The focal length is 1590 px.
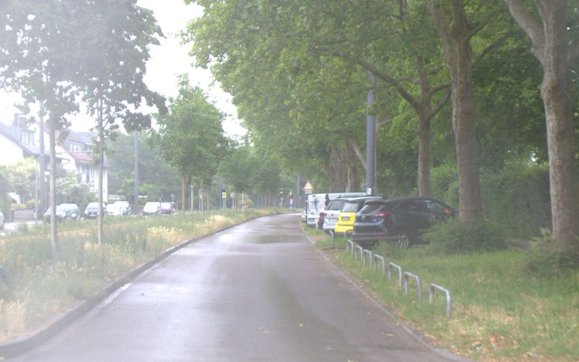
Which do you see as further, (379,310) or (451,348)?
(379,310)

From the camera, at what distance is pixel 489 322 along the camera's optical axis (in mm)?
19607

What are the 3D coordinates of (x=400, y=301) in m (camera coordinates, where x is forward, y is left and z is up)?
(24.75, -1.72, -1.86)

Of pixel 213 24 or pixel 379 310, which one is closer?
pixel 379 310

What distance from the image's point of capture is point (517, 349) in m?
17.3

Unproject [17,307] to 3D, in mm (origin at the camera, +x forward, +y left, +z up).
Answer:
(16885, 2907, -1344)

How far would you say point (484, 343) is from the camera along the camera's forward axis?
17.8 metres

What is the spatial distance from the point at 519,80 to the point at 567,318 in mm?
32010

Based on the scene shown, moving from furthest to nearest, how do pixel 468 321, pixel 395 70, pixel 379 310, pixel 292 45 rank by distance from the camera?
pixel 395 70, pixel 292 45, pixel 379 310, pixel 468 321

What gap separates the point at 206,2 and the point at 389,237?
42.0 feet

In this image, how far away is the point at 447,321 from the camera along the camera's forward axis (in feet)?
66.8

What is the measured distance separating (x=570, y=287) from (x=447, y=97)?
109 ft

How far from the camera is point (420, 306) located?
76.2 feet

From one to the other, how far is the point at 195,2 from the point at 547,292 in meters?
29.8

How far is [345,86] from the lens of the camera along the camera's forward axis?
5718 centimetres

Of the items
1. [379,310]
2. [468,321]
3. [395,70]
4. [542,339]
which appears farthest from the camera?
[395,70]

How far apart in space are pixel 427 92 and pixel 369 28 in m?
22.6

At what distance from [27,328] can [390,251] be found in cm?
2331

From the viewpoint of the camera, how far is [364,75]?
159 ft

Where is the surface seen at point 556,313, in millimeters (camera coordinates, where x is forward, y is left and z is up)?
(20939, -3515, -1729)

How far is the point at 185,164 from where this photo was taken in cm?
6730

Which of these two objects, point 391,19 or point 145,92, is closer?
point 145,92

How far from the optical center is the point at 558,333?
17.7m
